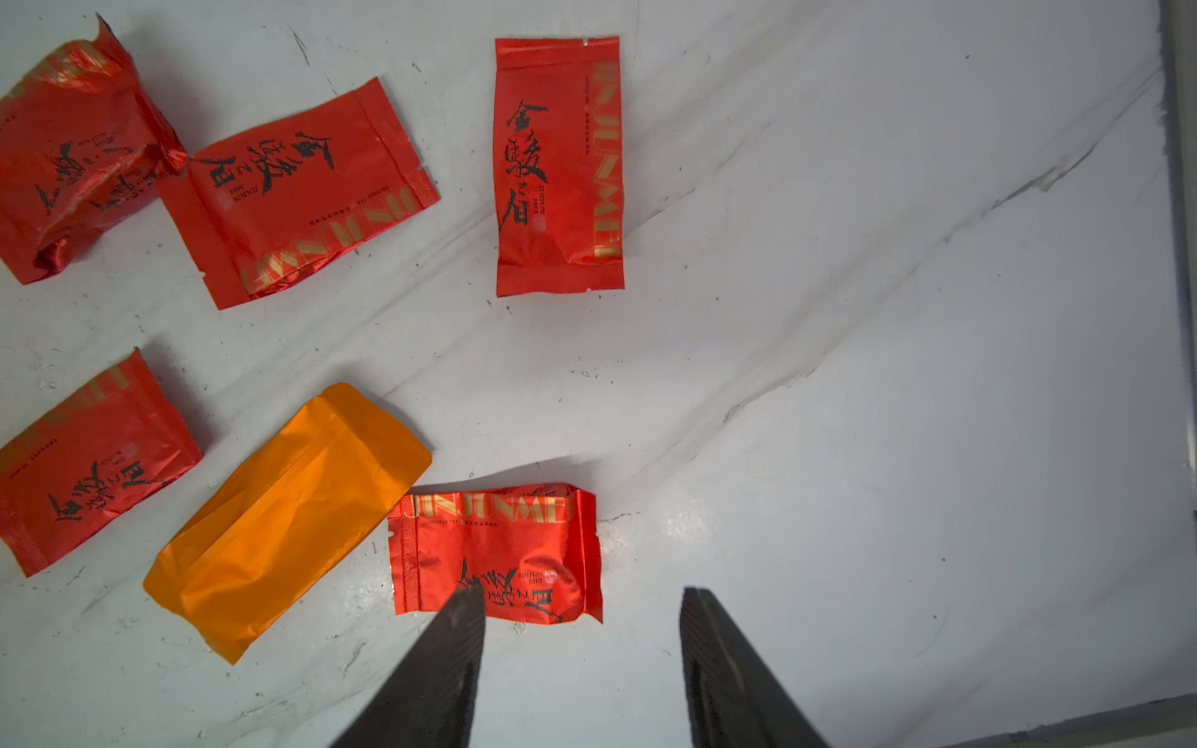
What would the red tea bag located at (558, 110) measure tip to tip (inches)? 4.3 in
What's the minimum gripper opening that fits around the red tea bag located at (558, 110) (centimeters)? 5.4 cm
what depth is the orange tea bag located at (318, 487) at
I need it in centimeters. 17.9 cm
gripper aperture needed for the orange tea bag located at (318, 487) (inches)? 2.4 in
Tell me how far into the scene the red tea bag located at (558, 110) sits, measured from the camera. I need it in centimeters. 17.6 cm
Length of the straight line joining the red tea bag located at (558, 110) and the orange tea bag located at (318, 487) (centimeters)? 18.1 cm
